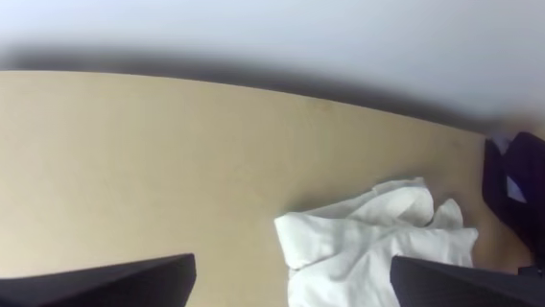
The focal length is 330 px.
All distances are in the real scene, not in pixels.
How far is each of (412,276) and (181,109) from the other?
1.273ft

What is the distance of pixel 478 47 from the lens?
553 mm

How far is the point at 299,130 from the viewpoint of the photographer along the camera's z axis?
1.558ft

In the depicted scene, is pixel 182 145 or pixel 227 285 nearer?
pixel 227 285

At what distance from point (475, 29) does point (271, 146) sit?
0.45 meters

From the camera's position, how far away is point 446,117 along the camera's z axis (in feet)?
2.61

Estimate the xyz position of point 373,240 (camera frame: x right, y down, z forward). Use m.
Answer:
(0.131, 0.111, 0.403)

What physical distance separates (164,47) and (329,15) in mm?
282

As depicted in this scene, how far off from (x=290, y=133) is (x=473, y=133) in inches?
18.04

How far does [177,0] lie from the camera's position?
1.487 ft

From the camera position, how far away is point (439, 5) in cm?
47.0

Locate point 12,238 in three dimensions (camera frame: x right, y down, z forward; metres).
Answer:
(-0.298, 0.088, 0.282)

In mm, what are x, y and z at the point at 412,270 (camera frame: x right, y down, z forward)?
(41, 34, 87)

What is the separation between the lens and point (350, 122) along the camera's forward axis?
517 mm

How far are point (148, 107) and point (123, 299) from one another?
382 mm

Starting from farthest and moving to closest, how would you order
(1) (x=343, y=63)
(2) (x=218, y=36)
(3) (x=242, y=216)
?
1. (1) (x=343, y=63)
2. (2) (x=218, y=36)
3. (3) (x=242, y=216)

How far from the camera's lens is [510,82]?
65.2cm

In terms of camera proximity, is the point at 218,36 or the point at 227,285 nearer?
the point at 227,285

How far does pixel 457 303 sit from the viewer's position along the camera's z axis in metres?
0.06

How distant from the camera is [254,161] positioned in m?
0.43

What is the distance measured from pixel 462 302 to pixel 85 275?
3.36 inches

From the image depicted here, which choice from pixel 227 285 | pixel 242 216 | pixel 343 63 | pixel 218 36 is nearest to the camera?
pixel 227 285

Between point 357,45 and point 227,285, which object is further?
point 357,45
